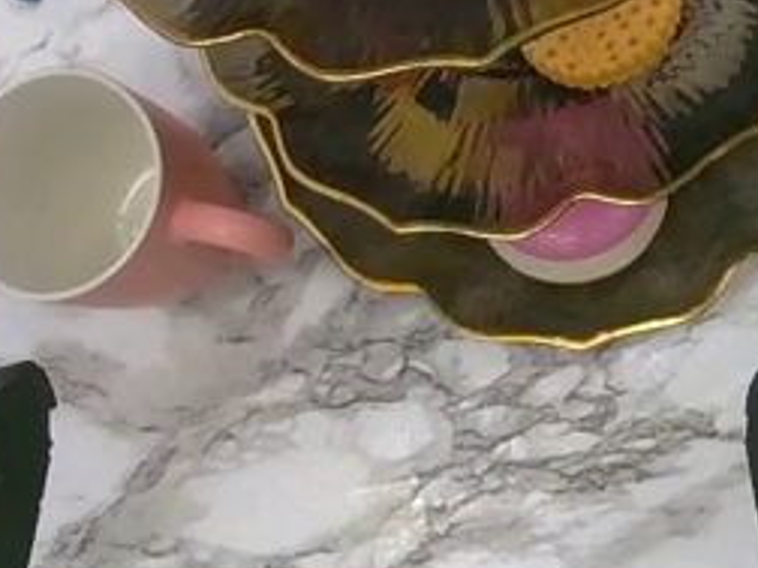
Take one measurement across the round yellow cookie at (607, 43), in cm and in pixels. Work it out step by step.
True size ≈ 4.3 cm
Edges: (548, 78), (680, 1)
Apparent size = √((680 - 548)² + (78 - 1)²) = 153 px
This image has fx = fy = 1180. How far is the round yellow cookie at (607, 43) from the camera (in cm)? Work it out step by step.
Distance = focal length × true size / apparent size = 1180 × 4.3 / 153 = 33.2 cm
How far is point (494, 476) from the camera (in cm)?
46.0
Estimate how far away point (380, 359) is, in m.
0.48
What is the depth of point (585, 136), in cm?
33.5
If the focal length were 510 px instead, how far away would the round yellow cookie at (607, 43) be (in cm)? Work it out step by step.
Distance = focal length × true size / apparent size = 510 × 4.3 / 153 = 14.3 cm
